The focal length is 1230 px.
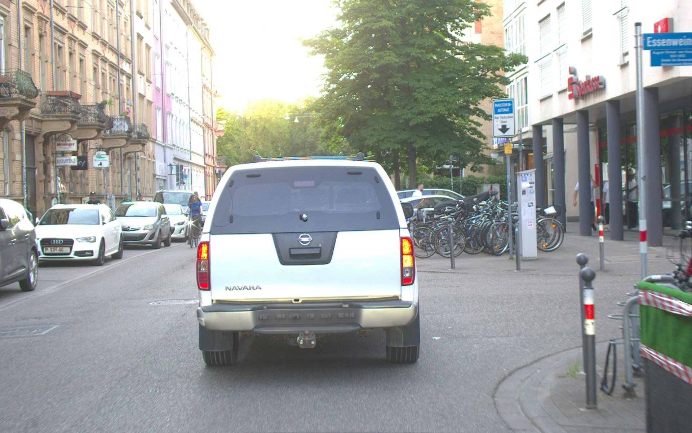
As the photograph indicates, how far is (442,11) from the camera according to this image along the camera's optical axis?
42759 millimetres

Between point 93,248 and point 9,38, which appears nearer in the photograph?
point 93,248

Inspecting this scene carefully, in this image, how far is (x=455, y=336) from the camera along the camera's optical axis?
12.7 metres

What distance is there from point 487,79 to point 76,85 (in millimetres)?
16607

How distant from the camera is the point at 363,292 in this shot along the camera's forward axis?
31.0 feet

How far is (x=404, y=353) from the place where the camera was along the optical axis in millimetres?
10056

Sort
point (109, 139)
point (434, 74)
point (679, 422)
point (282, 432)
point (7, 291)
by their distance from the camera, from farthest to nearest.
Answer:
point (109, 139), point (434, 74), point (7, 291), point (282, 432), point (679, 422)

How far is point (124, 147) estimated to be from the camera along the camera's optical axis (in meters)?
59.7

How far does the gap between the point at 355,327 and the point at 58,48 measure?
38263 mm

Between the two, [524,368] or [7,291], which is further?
[7,291]

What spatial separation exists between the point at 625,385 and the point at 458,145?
112 ft

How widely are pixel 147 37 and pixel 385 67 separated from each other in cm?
2929

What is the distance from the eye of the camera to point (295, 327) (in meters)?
9.43

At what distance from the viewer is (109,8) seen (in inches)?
2241

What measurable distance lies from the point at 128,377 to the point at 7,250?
9032mm

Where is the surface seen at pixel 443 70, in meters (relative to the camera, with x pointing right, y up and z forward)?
(3.62, 5.07, 44.64)

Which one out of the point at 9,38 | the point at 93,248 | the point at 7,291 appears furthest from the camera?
the point at 9,38

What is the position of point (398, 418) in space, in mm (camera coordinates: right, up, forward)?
(372, -1380, 8336)

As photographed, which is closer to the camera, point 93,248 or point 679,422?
point 679,422

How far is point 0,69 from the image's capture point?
32436 millimetres

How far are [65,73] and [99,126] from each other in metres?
3.87

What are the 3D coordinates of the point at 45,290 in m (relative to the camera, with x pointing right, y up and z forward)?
(-5.16, -1.34, 21.41)

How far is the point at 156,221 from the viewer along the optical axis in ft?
126
